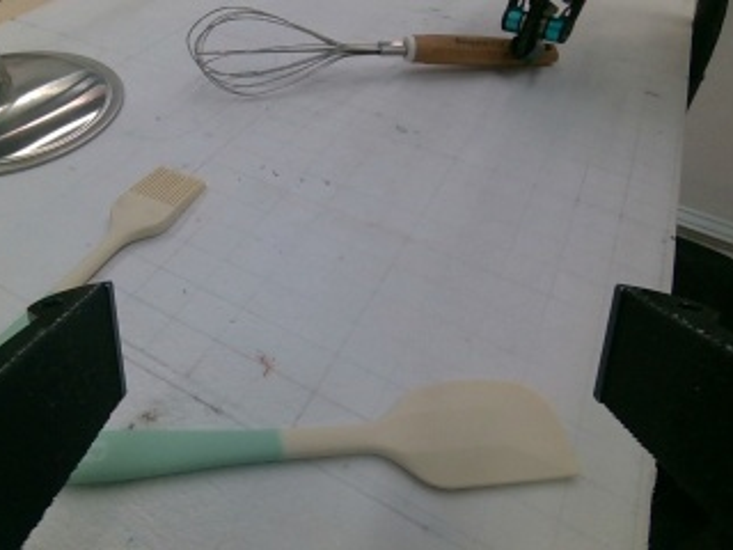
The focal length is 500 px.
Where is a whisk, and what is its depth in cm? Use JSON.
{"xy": [237, 67], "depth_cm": 36.6}
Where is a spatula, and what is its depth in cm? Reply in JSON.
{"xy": [473, 434], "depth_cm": 18.6}
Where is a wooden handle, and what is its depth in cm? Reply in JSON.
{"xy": [482, 51], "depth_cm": 35.9}
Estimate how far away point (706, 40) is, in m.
0.454
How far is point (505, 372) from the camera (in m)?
0.205
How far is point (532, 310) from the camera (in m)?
0.227
